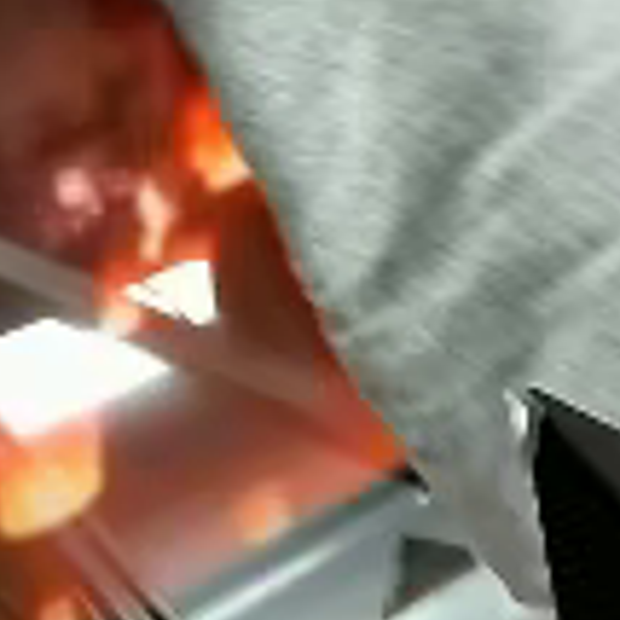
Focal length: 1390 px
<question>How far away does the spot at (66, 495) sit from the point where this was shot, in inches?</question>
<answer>12.2 in.</answer>
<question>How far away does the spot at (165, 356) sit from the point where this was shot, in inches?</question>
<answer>12.0 in.</answer>
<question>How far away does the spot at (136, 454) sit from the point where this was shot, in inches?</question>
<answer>12.4 in.</answer>
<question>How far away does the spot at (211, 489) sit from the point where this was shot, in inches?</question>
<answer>13.3 in.</answer>
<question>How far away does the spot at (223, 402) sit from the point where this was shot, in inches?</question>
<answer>12.8 in.</answer>
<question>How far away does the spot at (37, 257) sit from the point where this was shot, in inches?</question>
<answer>10.7 in.</answer>
